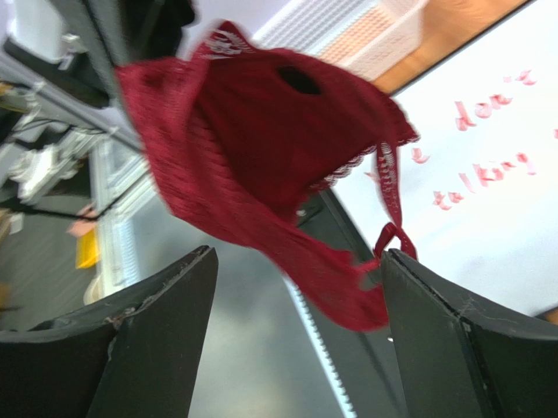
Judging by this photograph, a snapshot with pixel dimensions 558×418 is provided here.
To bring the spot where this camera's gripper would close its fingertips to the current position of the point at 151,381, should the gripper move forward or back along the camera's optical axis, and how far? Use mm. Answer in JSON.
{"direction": "back", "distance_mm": 64}

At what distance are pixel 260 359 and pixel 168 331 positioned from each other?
56.4cm

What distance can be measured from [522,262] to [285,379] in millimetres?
375

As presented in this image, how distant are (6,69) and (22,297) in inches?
111.12

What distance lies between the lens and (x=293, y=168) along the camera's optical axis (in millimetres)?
197

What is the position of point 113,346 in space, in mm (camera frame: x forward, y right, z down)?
(68, -30, 25)

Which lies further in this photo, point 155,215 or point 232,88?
point 155,215

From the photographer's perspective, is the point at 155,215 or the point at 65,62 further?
the point at 155,215

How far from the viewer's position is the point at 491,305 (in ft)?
0.264

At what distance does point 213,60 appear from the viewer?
0.517 feet

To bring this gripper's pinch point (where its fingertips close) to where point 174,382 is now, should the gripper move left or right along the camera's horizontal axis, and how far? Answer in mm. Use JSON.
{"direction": "left", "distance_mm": 35}

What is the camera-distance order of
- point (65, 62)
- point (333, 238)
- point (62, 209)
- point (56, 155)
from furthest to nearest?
1. point (62, 209)
2. point (56, 155)
3. point (333, 238)
4. point (65, 62)

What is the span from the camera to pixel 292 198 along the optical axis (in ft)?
0.670

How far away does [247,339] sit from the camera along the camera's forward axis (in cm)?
64.7

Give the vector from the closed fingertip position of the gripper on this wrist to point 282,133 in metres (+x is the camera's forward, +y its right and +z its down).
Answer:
(0.037, -0.005, -0.054)

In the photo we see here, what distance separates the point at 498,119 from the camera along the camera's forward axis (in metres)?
0.383

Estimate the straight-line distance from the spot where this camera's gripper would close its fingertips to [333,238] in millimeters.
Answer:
478

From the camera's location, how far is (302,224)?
2.185 ft

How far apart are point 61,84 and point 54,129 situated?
0.348 metres

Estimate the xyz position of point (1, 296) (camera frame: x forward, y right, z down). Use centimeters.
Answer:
(304.6, -218.5, 69.0)

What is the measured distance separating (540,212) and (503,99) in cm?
12.7

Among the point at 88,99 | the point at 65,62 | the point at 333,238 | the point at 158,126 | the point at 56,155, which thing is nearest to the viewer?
the point at 158,126

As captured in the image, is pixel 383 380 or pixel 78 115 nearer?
pixel 383 380

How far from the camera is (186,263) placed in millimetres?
116

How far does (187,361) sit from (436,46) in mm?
703

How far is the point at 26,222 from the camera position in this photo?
11.349 feet

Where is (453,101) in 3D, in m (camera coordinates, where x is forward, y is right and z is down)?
(0.395, 0.189, -0.116)
